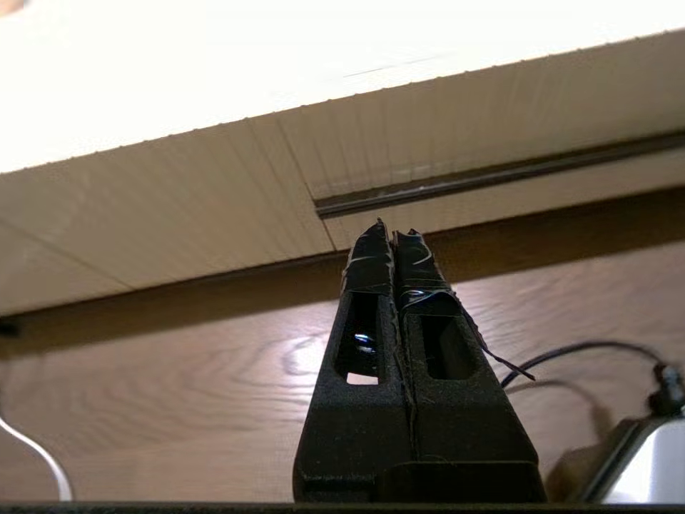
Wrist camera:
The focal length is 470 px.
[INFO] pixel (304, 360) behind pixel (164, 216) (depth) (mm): 210
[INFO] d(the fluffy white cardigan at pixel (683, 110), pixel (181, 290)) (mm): Not in view.
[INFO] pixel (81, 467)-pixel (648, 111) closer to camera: pixel (648, 111)
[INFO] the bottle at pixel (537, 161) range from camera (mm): Not found.
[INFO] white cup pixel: Not in view.
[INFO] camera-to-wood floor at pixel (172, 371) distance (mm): 739
